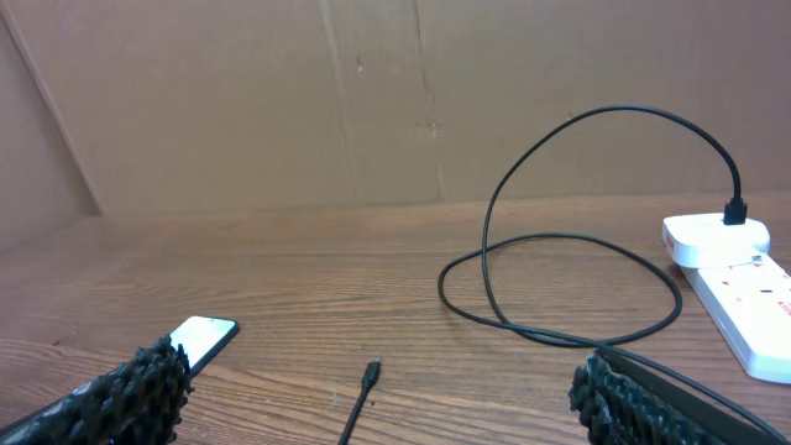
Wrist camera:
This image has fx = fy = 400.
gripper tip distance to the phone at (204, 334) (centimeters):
40.3
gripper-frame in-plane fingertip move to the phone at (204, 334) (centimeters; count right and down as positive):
(-20.5, 22.0)
